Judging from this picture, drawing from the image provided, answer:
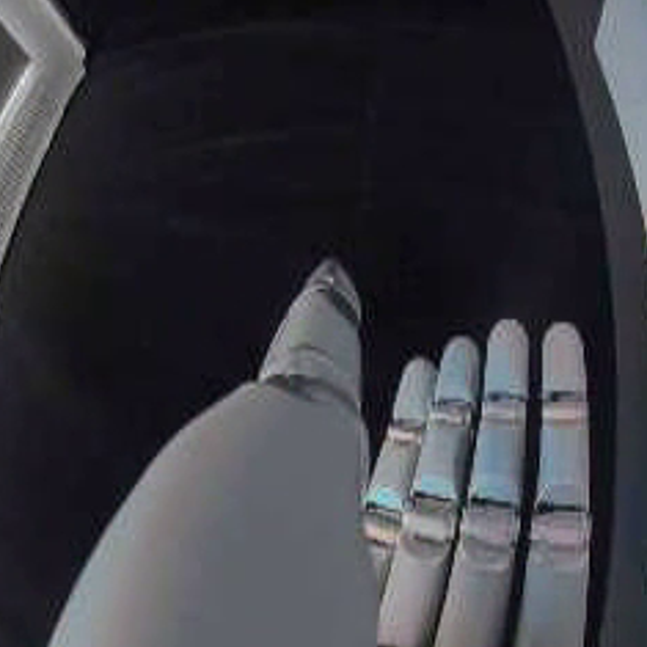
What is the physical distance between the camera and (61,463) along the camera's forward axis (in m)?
0.61

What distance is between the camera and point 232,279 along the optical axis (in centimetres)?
69.1

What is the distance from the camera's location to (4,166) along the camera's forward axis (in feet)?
3.33

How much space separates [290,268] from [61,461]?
551mm

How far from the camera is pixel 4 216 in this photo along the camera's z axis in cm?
99.2

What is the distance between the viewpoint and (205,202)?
0.80m

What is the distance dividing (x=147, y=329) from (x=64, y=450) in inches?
10.51

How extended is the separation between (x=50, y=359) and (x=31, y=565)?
0.38 metres

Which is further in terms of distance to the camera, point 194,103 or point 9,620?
point 194,103

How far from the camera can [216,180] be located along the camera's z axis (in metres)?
0.82

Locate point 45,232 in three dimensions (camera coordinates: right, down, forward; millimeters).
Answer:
(-823, -264, 937)

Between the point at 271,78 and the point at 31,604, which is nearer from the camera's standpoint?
the point at 31,604

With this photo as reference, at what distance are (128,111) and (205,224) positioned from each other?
64.3cm

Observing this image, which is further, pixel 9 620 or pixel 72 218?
pixel 72 218

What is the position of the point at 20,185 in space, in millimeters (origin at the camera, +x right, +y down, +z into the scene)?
(-1061, -462, 1060)

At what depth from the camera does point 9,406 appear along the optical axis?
702 mm

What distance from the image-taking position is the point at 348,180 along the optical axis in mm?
719

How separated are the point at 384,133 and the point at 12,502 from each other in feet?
3.35

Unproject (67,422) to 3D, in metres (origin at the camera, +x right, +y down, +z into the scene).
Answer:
(-0.529, 0.141, 0.644)

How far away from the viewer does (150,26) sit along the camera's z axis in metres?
1.31

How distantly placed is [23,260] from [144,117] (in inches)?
20.00
